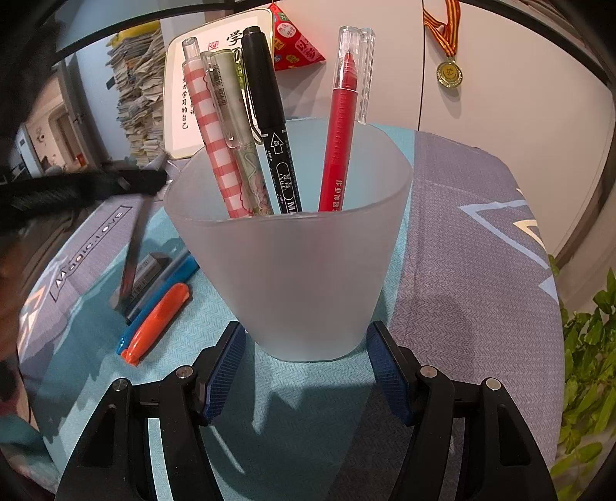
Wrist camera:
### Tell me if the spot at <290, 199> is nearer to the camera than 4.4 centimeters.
no

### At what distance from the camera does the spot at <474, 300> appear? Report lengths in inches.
About 4.9 inches.

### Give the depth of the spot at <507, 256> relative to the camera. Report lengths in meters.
About 0.143 meters.

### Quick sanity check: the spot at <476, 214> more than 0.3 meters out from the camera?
no

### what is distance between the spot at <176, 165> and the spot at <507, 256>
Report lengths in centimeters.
Estimated: 41.4 centimeters.

